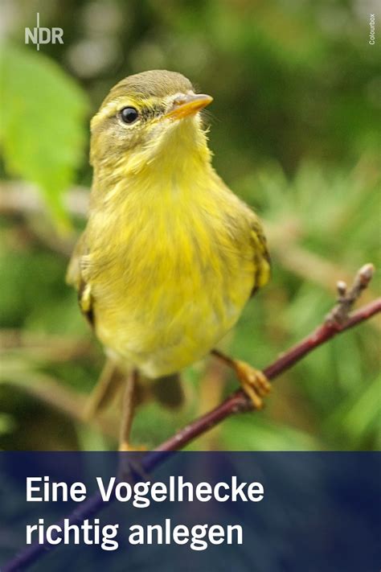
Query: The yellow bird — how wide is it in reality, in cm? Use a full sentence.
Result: Width-wise, the yellow bird comes in at 3.8 cm.
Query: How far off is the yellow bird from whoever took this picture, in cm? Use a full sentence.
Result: The camera is separated from the yellow bird by 28.7 cm.
